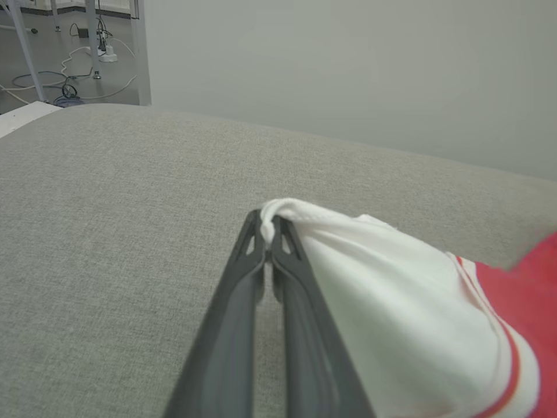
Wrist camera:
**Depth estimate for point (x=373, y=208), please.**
11.1 inches.

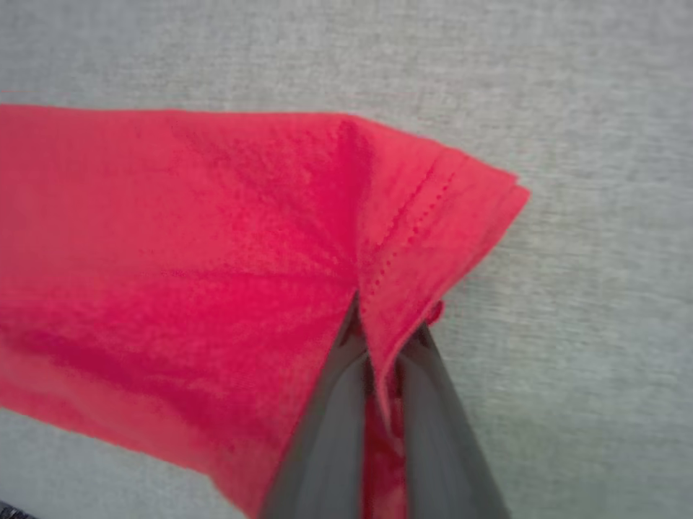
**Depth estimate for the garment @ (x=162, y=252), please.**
4.7 inches.

